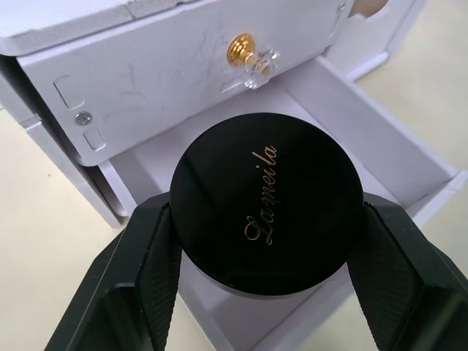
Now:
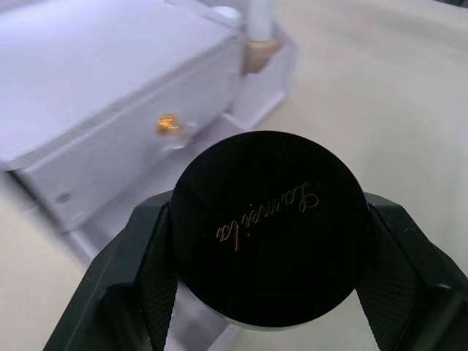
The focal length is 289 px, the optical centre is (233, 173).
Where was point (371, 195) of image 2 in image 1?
on the gripper
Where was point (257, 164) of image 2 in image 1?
moved
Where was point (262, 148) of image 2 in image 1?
moved
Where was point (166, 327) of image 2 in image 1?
on the gripper
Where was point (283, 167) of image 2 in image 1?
moved
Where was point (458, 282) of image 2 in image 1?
on the gripper
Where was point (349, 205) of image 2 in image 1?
on the gripper
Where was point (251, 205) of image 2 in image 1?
moved
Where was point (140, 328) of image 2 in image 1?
on the gripper
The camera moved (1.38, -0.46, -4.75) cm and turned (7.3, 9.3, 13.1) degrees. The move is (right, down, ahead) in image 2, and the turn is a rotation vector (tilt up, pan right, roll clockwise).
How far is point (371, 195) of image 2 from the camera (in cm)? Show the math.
Same point in image 1: it moves with the camera, so can't triangulate
Depth ≈ 8.2 cm
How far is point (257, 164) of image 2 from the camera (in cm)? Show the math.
Same point in image 1: it moved, so can't triangulate
Depth ≈ 7.7 cm
